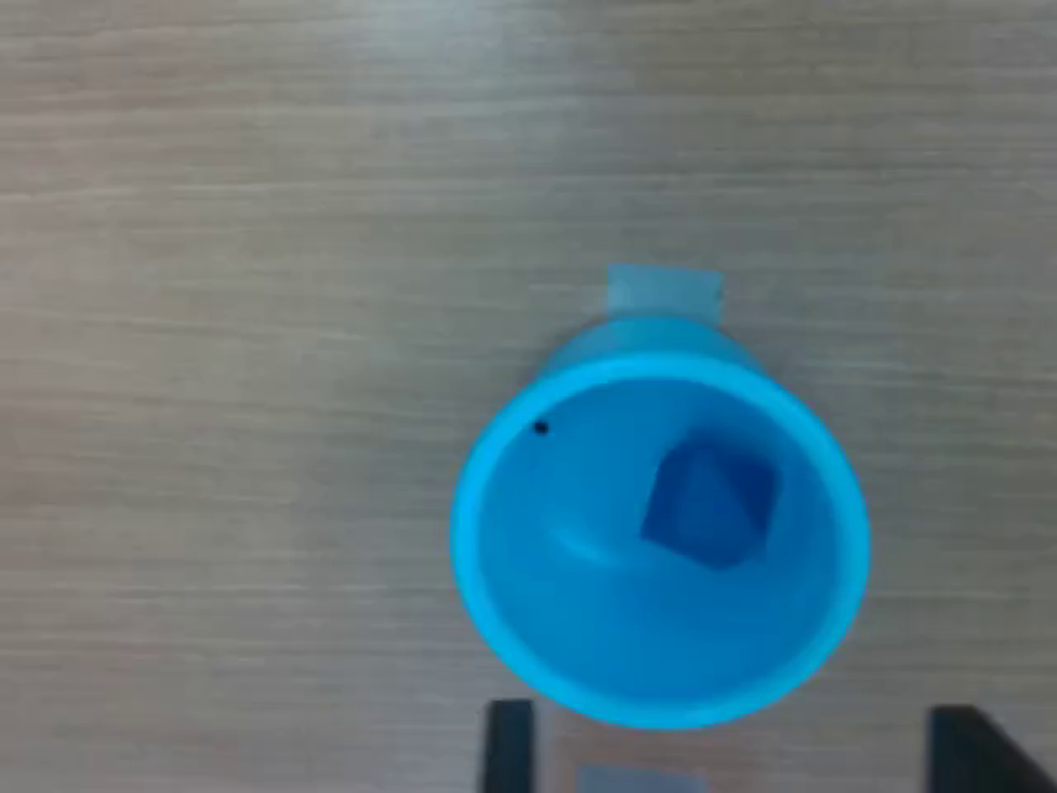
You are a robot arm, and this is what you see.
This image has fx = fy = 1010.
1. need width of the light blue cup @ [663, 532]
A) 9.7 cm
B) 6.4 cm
A
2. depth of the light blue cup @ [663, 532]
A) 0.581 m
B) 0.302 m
B
